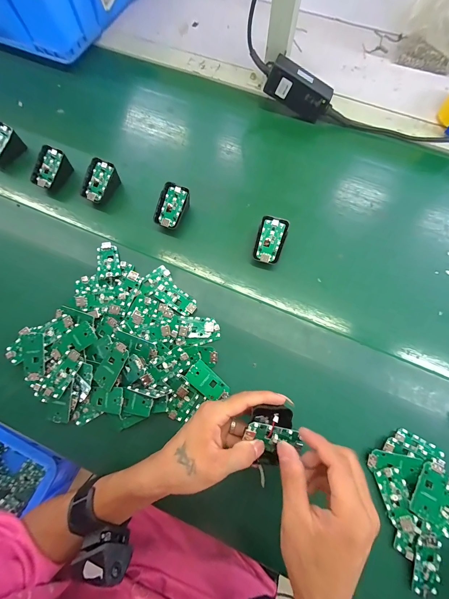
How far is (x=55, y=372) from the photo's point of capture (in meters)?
0.341

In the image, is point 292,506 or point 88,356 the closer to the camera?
point 292,506

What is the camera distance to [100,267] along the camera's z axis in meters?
0.382

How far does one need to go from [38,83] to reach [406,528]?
3.084 ft

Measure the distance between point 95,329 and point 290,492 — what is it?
0.987ft

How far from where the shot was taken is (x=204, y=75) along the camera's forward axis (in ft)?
1.718

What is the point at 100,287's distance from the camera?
37.2 cm

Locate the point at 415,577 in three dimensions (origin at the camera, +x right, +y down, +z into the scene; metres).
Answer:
(0.218, 0.318, 0.290)

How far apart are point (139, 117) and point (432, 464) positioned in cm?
72.6

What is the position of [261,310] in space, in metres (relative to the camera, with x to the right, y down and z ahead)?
(0.054, 0.017, 0.370)

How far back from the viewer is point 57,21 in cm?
46.9

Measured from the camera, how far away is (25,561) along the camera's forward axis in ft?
0.864

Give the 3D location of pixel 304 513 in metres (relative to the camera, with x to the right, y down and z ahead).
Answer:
(0.068, 0.181, 0.215)

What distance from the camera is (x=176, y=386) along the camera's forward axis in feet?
1.097

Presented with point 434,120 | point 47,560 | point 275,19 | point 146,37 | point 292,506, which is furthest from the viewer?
point 146,37

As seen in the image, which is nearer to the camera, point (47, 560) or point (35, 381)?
point (47, 560)

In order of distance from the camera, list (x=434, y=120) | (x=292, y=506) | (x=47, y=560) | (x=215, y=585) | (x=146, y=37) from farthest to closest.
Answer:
1. (x=146, y=37)
2. (x=434, y=120)
3. (x=215, y=585)
4. (x=47, y=560)
5. (x=292, y=506)

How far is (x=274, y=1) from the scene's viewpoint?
1.275 ft

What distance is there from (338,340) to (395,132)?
0.413 metres

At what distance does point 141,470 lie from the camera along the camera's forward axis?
26.3 cm

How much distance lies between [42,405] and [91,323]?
0.420ft

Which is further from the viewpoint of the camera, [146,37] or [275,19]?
[146,37]

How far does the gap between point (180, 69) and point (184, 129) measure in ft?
0.504
